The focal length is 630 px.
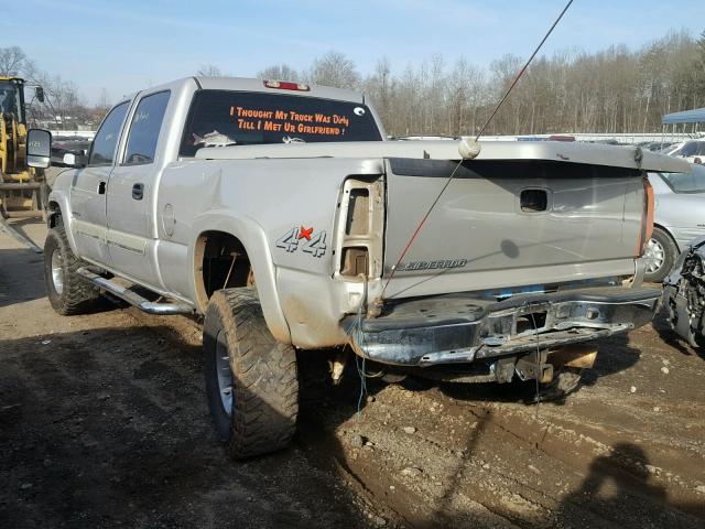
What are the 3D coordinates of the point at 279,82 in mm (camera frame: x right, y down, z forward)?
(-579, -1441, 5020)

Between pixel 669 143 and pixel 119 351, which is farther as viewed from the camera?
pixel 669 143

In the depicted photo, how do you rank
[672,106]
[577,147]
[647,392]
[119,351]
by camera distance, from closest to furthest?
1. [577,147]
2. [647,392]
3. [119,351]
4. [672,106]

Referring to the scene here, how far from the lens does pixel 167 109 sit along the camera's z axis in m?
4.60

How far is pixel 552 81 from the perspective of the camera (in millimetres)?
30625

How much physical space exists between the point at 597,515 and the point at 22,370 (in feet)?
14.4

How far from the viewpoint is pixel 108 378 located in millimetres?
4922

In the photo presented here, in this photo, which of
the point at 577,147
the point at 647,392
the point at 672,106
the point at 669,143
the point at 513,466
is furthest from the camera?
the point at 672,106

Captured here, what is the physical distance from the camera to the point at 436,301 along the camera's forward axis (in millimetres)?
3098

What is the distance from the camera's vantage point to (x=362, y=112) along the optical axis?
211 inches

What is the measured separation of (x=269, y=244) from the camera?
317 cm

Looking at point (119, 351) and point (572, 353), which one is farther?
point (119, 351)

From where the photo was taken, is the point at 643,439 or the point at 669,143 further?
the point at 669,143

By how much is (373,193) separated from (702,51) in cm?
5224

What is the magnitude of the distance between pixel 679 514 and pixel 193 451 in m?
2.59

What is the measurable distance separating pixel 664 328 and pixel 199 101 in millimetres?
4995

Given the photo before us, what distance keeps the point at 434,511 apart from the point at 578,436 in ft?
4.19

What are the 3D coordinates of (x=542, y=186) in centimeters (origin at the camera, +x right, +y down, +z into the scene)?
(98, -40, 328)

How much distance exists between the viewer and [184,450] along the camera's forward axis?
12.3 feet

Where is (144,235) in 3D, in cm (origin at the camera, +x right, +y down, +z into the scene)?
(-152, -21, 464)

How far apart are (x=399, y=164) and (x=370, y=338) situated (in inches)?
30.9

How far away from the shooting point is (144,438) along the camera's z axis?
153 inches

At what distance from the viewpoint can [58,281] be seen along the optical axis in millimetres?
6949
